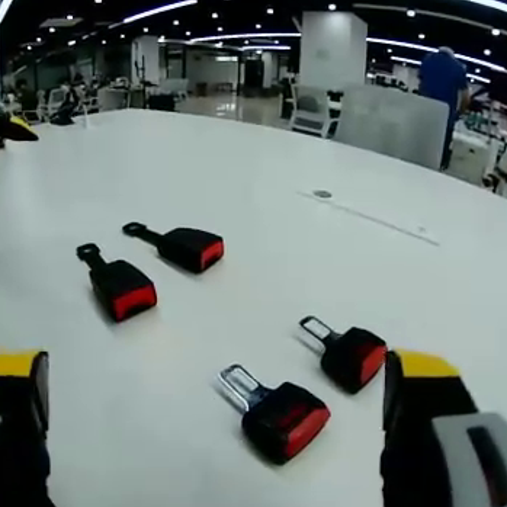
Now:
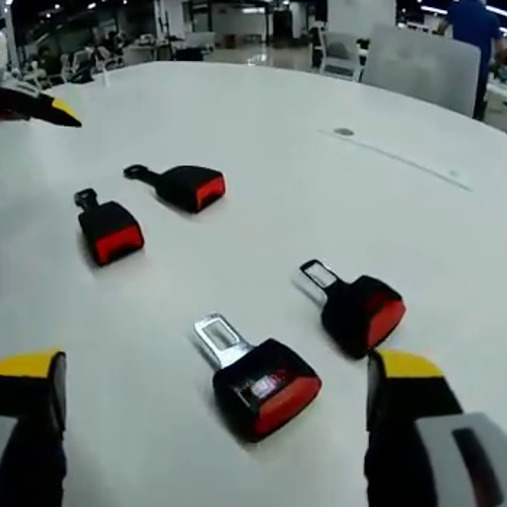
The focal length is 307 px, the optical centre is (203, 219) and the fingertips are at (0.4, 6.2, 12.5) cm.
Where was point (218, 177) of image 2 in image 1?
[219, 241]
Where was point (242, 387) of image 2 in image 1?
[269, 420]
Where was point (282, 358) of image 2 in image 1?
[299, 395]
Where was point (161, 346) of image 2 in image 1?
[188, 395]
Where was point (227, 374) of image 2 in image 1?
[253, 413]
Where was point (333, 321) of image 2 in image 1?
[331, 366]
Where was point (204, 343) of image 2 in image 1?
[228, 391]
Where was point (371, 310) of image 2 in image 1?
[362, 354]
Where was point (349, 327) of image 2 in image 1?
[345, 370]
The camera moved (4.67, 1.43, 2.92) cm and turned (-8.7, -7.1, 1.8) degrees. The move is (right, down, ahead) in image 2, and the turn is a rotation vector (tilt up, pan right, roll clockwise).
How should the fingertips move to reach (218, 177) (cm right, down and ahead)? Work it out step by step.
In image 1: (219, 241)
Lens distortion: small
With the camera's turn undone = (219, 241) rotated by (8.7, 7.1, -1.8) degrees = (258, 193)
Parallax in x = 258 - 218 = 40 px
Pixels from centre = 258 - 203 = 55 px
Depth = (focal length * move right - pixels from centre * move ahead) / parallax = (307 * 4.67 - 55 * 2.92) / 40 = (1433.69 - 160.6) / 40 = 1273.09 / 40 = 31.8 cm
Right of the camera = (x - centre x) * depth / focal length = (218 - 203) * 31.8 / 307 = 1.6 cm
Down from the camera = (y - centre y) * depth / focal length = (177 - 219) * 31.8 / 307 = -4.4 cm
From the fingertips = (right, down, depth) - fingertips = (1.6, -4.4, 31.8) - (0.4, 6.2, 12.5) = (1.2, -10.6, 19.3) cm
Between the fingers? no
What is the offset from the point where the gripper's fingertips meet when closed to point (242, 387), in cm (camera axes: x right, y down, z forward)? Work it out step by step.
In image 1: (269, 420)
Lens distortion: too large to triangulate
Depth ≈ 13.9 cm
Right of the camera ≈ 2.0 cm
Down from the camera ≈ 8.6 cm
From the fingertips = (right, down, depth) - fingertips = (2.0, 8.6, 13.9) - (0.4, 6.2, 12.5) = (1.6, 2.4, 1.4) cm
Between the fingers? no
